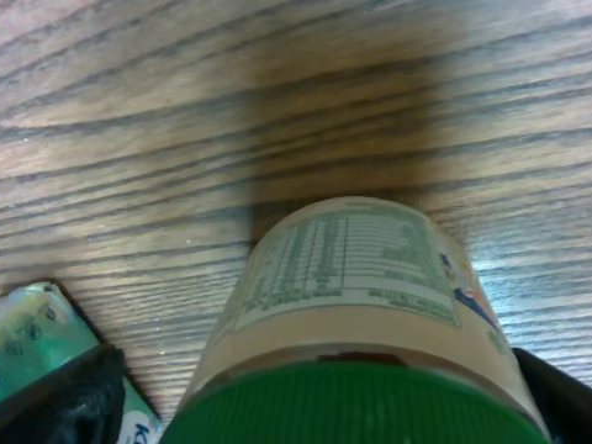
lateral correction for the teal packet seen at [21, 337]	Left: 8.6 cm.
approach-axis distance from the gripper tips to the teal packet seen at [21, 337]	1.8 cm.
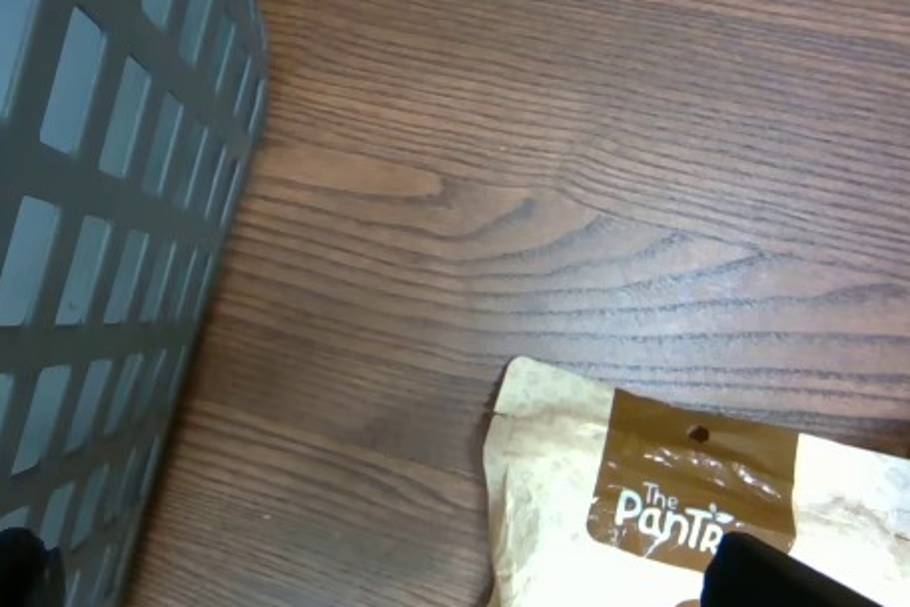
lateral correction for the tan snack bag seen at [627, 476]	Right: 9.9 cm.
approach-axis distance from the gripper tips to the tan snack bag seen at [627, 476]	12.3 cm.
